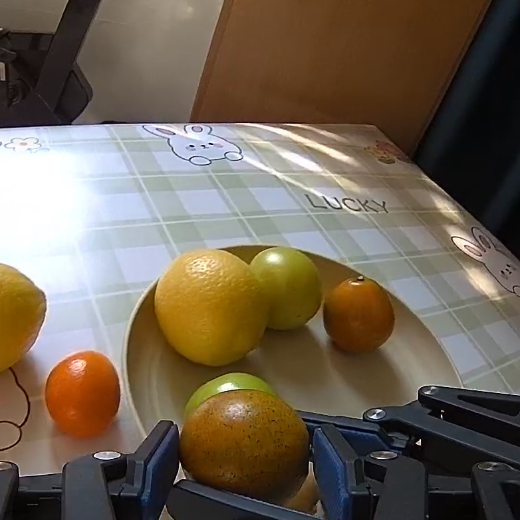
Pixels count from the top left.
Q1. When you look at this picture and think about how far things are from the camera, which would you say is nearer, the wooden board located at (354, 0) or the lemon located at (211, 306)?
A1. lemon

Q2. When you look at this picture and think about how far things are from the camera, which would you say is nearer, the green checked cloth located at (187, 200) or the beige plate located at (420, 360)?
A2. beige plate

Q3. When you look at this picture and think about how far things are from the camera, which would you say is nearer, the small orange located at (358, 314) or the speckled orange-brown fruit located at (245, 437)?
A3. speckled orange-brown fruit

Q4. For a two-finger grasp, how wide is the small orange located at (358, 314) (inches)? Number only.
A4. 1.6

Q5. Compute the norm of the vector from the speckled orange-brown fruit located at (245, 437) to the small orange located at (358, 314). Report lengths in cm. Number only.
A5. 15.7

